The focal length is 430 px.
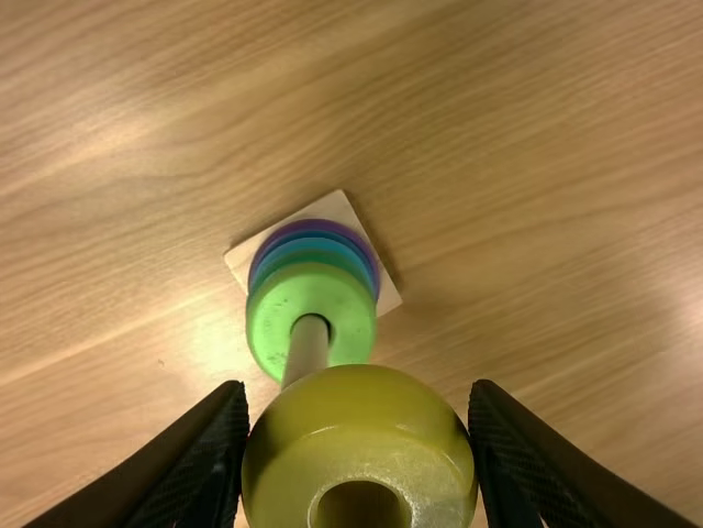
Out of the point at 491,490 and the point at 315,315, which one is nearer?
the point at 491,490

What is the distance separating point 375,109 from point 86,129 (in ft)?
0.583

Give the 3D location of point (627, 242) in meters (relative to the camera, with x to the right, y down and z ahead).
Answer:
(0.196, -0.014, 0.306)

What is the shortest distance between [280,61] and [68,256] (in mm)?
182

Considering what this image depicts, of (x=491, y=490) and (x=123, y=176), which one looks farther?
(x=123, y=176)

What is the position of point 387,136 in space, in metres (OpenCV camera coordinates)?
(0.021, -0.081, 0.277)

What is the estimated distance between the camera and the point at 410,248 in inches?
11.47

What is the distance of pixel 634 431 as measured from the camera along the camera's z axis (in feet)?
1.094

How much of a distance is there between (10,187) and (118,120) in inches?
3.07

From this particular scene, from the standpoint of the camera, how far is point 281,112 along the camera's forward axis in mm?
269

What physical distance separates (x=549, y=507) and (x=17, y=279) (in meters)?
0.324

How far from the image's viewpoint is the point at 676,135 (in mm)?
296

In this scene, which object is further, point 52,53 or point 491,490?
point 52,53

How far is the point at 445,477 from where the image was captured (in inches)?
3.12

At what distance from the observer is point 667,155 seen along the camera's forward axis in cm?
29.8

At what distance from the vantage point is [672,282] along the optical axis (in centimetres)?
31.5

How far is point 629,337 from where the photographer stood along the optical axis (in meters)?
0.319
